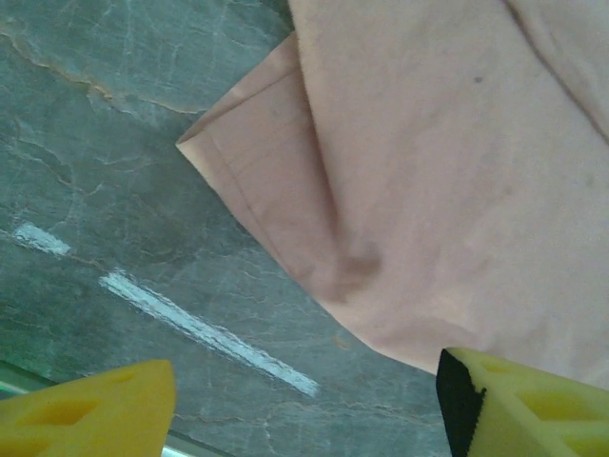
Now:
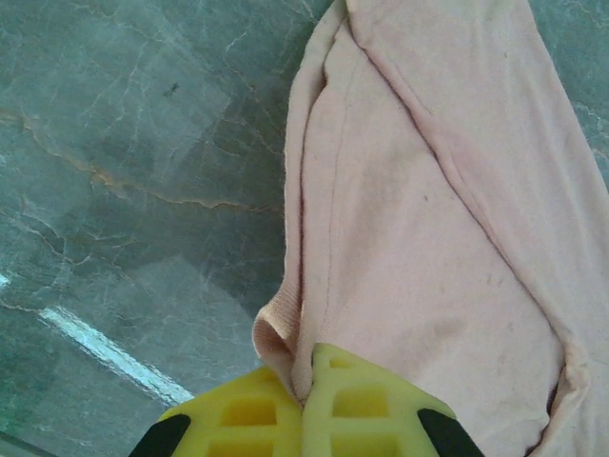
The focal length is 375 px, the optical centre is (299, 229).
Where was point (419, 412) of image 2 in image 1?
on the gripper
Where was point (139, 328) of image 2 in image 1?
[170, 265]
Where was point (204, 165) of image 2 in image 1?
[216, 63]
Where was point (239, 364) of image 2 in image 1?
[289, 301]
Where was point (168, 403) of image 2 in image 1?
[215, 346]
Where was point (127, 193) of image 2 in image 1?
[131, 106]
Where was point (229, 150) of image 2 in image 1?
[244, 42]
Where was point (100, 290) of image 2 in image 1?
[119, 223]
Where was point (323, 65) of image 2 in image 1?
out of view
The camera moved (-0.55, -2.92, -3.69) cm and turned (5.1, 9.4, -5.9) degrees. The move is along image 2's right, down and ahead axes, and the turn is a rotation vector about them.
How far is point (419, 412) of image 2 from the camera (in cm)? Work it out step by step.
Same point in image 1: it moves with the camera, so can't triangulate
Estimated depth: about 6.2 cm
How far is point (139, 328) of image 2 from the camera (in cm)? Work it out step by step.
Same point in image 1: (170, 265)
Lens distortion: small
With the camera's turn undone = (170, 265) rotated by (-5.1, -9.4, 5.9) degrees = (89, 285)
Disparity in x = 89 - 139 = -50 px
Pixels from centre = 89 - 299 = -210 px
Depth = (focal length * move right - pixels from centre * move ahead) / disparity = (375 * (-0.55) - (-210) * (-3.69)) / (-50) = (-206.25 - 774.9) / (-50) = -981.15 / (-50) = 19.6 cm
